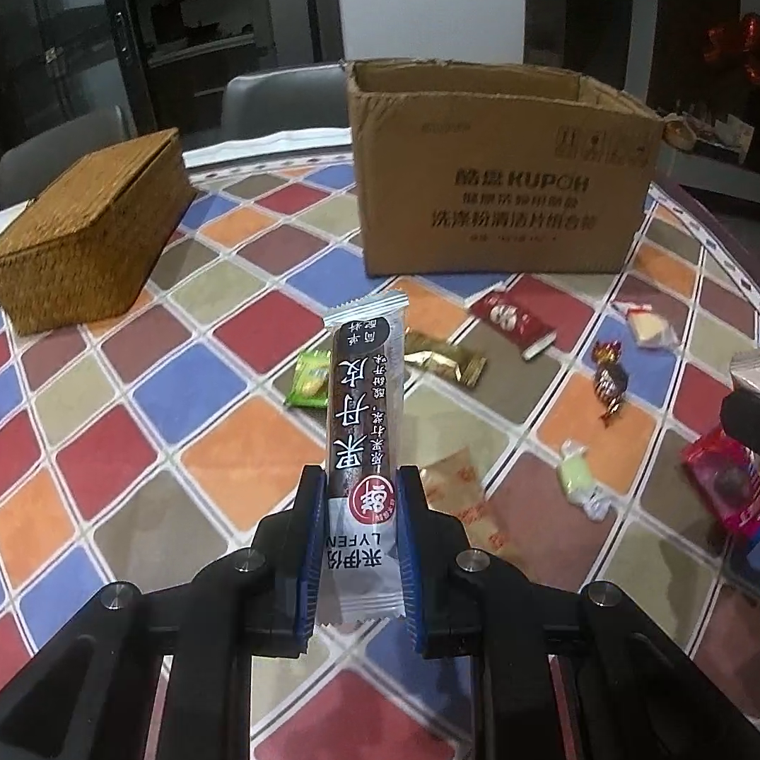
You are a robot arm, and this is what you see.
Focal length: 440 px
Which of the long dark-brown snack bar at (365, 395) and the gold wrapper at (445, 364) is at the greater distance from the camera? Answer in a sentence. Seen from the camera, of the long dark-brown snack bar at (365, 395) and the gold wrapper at (445, 364) the further one is the gold wrapper.
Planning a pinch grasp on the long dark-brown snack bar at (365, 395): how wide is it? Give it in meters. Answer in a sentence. Measured across, the long dark-brown snack bar at (365, 395) comes to 0.020 m.
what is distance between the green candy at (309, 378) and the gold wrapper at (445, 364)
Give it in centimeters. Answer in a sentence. The straight-line distance between the green candy at (309, 378) and the gold wrapper at (445, 364) is 8.5 cm.
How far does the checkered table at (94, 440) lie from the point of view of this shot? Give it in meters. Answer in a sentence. The z-distance from the camera to the checkered table at (94, 440) is 0.258 m.
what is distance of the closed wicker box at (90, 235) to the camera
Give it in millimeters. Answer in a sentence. The z-distance from the camera to the closed wicker box at (90, 235) is 289 mm.
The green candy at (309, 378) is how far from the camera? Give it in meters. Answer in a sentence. From the viewpoint of this photo, the green candy at (309, 378) is 0.264 m away.
